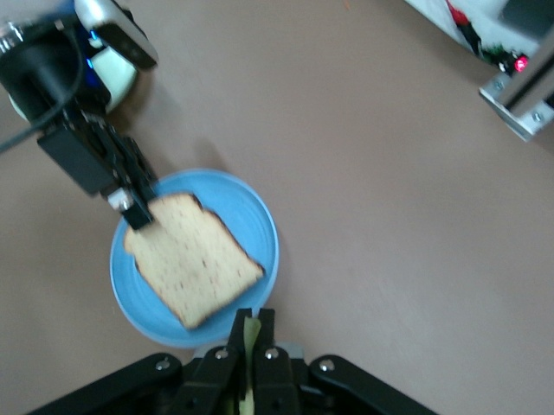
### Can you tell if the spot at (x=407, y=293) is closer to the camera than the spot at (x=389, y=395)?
No.

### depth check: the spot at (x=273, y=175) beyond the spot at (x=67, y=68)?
Yes.

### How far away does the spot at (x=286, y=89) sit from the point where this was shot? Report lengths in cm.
44.5

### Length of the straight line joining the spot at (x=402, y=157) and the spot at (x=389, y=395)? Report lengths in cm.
34.7

